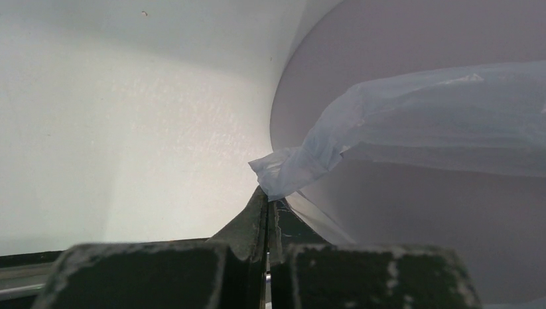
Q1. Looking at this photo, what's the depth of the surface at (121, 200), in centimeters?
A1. Maybe 20.1 centimeters.

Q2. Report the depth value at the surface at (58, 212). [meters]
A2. 0.182 meters.

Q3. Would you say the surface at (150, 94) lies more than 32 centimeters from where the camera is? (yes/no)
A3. No

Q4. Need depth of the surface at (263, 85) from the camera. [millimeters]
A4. It's about 205 millimeters away.

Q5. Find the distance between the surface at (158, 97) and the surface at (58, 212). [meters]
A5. I get 0.101 meters.

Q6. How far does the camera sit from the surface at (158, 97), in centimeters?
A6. 17.2 centimeters, roughly.

